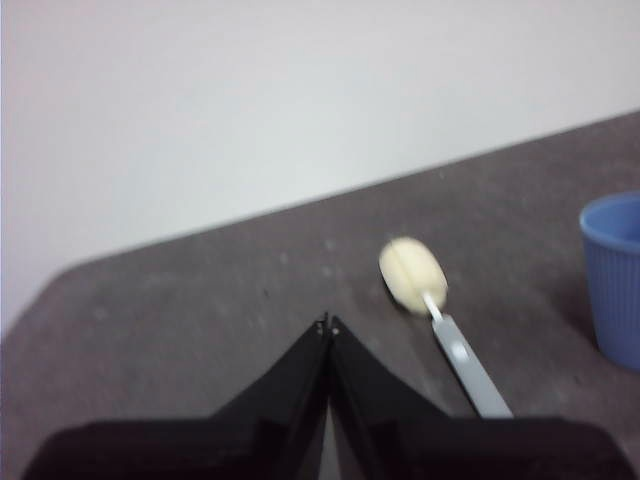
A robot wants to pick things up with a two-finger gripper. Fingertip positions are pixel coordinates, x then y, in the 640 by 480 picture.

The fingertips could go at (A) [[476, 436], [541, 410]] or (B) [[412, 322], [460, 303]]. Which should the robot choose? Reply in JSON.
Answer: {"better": "B", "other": "slips"}

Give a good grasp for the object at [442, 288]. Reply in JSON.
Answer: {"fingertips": [[419, 340], [461, 326]]}

